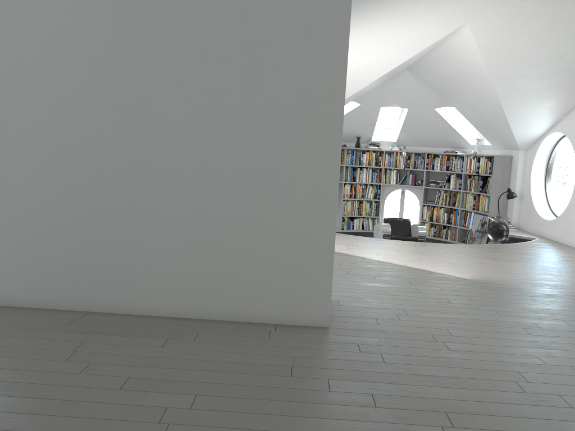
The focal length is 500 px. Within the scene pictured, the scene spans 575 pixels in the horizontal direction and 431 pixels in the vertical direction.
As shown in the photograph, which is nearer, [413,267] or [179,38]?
[179,38]

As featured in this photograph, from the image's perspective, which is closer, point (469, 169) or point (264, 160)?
point (264, 160)

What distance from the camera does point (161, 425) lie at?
2.10 m

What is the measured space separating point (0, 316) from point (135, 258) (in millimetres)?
917

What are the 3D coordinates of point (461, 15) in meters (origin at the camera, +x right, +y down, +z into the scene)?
(2.07, -2.19, 5.92)

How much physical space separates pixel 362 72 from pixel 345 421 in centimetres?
577

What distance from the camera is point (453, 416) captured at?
232 cm

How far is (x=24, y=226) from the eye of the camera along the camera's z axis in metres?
3.40

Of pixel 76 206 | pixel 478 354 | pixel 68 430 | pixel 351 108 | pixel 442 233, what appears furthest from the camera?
pixel 442 233

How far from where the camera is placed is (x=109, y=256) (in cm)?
340

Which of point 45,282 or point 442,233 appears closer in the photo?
point 45,282

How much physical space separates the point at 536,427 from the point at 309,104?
2.18 m

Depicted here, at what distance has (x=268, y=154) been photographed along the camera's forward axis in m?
3.31

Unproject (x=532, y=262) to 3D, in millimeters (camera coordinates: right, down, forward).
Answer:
(3015, 767, 6122)

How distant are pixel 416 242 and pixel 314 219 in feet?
13.6

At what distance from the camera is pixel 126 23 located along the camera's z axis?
3249mm

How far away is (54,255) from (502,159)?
850 centimetres

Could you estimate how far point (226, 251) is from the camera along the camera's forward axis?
3.38 meters

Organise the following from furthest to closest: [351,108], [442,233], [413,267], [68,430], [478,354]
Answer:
1. [442,233]
2. [351,108]
3. [413,267]
4. [478,354]
5. [68,430]

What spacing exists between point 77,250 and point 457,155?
915 centimetres

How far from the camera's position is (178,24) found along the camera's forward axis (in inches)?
128

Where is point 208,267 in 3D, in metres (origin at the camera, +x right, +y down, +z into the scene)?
(-0.54, 0.46, 3.39)

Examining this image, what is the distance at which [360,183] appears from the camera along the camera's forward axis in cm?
1137
